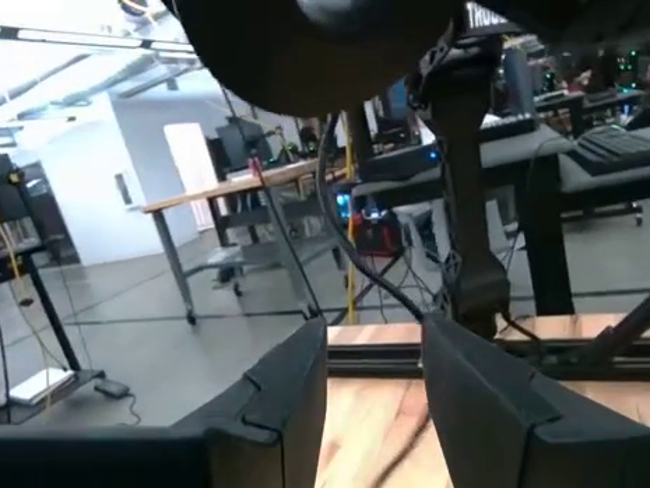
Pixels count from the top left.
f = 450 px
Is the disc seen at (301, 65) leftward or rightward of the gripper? left
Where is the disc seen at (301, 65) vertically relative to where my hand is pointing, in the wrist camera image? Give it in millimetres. up by 60 millimeters
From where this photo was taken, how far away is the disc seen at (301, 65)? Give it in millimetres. approximately 91 millimeters
